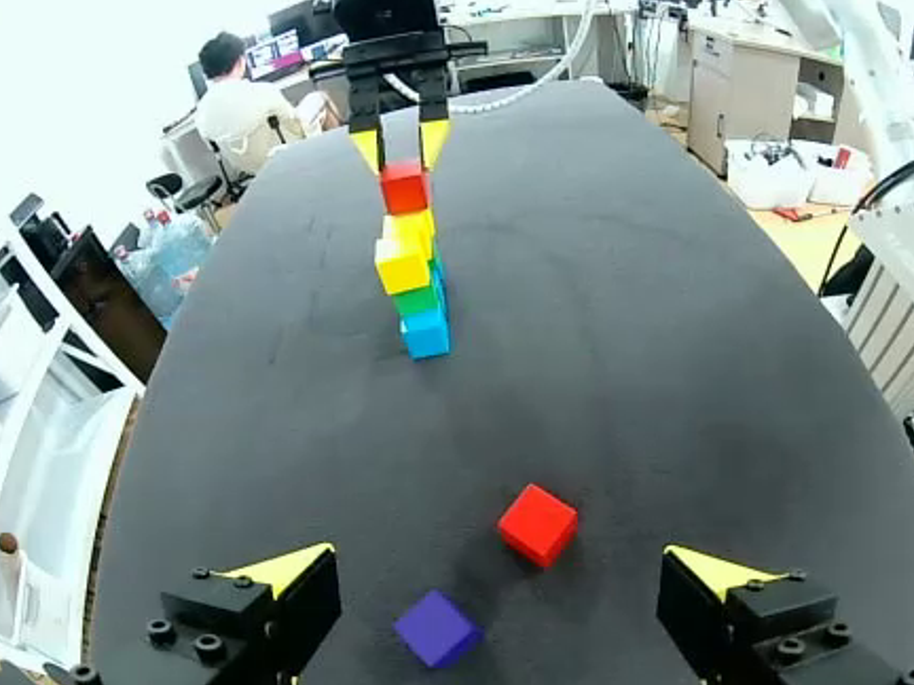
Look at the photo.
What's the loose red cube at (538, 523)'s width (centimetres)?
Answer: 3.7
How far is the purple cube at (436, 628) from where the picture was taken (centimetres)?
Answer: 19.6
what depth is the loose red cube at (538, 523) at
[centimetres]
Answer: 22.5
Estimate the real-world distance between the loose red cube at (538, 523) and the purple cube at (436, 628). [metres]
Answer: 0.076
